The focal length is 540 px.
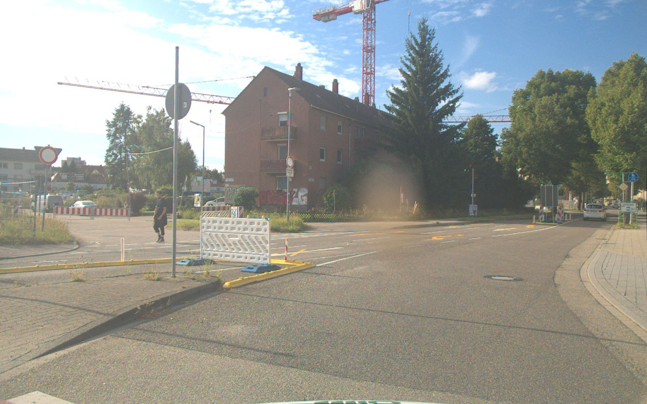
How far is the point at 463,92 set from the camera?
52659mm

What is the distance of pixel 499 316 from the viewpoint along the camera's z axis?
24.2ft

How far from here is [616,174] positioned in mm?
37548

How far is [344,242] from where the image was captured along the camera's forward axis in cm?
2066

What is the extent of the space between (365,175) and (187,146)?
27067 mm

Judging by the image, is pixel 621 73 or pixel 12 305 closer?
pixel 12 305

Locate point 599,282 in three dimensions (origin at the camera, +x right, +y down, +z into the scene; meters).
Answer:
(5.44, 1.61, 10.92)

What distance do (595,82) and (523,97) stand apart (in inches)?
363

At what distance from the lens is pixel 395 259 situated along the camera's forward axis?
14.5 metres

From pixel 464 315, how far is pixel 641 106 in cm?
3380

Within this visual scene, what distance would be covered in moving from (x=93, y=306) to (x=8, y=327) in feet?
3.32

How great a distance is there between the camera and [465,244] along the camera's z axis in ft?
65.5

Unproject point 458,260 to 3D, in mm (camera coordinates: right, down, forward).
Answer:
(3491, 1585, 14616)

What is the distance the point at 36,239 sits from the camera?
56.5ft

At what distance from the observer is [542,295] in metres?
9.19

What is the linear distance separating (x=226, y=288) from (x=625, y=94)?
36436mm

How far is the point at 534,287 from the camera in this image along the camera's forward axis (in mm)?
9917

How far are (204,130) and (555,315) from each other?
39322 mm

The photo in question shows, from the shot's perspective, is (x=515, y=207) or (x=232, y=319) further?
(x=515, y=207)

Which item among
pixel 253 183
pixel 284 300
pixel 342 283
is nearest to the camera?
pixel 284 300

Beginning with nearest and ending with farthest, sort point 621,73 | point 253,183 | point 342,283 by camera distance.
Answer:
point 342,283
point 621,73
point 253,183

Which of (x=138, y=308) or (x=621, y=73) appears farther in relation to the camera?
(x=621, y=73)

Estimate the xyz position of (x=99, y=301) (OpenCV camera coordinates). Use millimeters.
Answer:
(-2944, 1261, 6991)
